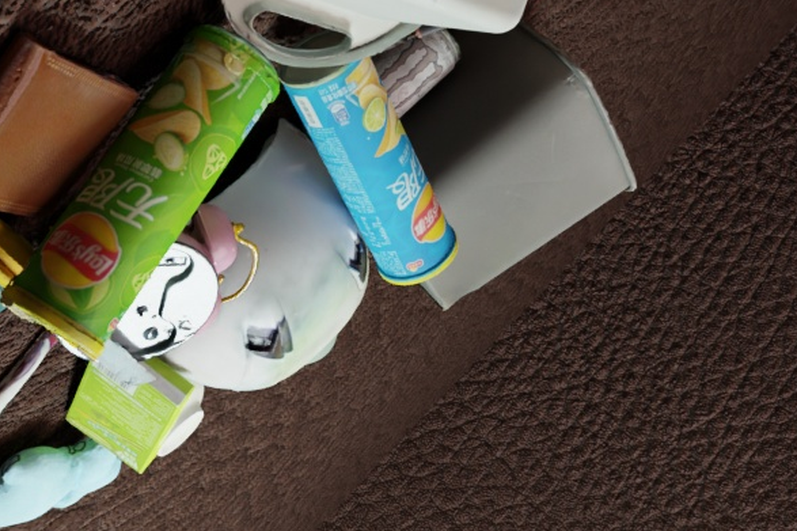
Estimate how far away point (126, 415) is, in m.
1.041
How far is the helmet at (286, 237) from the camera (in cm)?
105.6
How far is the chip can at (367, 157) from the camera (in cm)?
97.0
